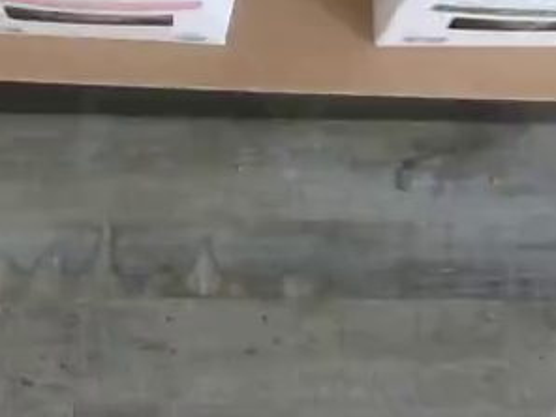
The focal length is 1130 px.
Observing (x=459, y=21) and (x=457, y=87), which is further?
(x=457, y=87)

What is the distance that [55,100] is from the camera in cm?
55.9

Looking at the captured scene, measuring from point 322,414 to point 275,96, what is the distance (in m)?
0.162

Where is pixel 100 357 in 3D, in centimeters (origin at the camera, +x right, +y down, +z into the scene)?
(-9.0, 7.6, 56.6)

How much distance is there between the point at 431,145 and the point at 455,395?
0.431ft

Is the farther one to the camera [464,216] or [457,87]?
[464,216]

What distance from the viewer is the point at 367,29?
1.760 feet

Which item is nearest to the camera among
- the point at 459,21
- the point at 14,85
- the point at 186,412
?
the point at 459,21

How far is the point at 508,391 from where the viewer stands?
58.8 centimetres

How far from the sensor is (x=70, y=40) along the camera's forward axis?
0.517 meters

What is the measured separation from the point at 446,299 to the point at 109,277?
0.574ft

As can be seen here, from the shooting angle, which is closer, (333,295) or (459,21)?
(459,21)

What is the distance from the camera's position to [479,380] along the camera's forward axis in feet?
1.926

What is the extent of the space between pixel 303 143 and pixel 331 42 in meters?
0.077

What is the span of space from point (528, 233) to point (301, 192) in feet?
0.399

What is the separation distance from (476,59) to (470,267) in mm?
117

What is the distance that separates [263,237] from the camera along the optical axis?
587mm

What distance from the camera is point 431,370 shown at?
1.918ft

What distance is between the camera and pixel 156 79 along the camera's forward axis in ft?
1.720

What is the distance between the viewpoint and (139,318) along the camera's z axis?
0.572 meters

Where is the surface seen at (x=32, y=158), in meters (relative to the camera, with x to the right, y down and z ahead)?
(-0.126, -0.026, 0.579)

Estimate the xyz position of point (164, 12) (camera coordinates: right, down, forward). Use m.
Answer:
(-0.048, -0.082, 0.476)

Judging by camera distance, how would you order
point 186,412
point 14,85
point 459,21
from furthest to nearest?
1. point 186,412
2. point 14,85
3. point 459,21
